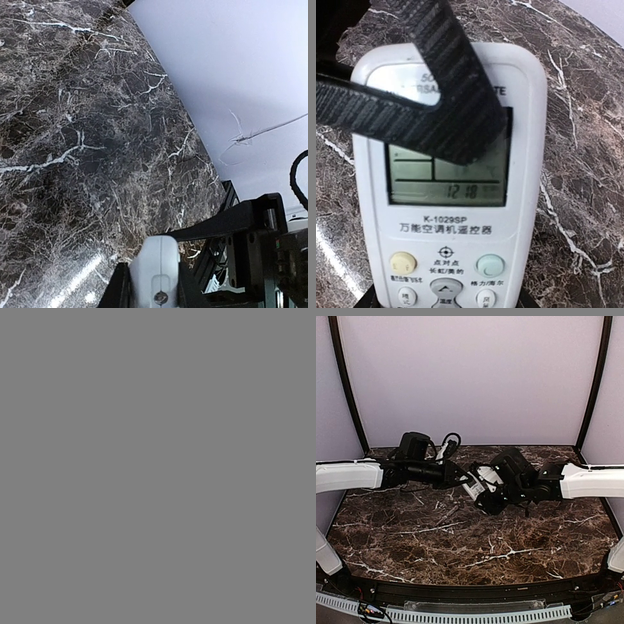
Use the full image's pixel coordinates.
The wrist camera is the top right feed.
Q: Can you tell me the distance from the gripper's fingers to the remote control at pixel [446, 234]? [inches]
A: About 1.8 inches
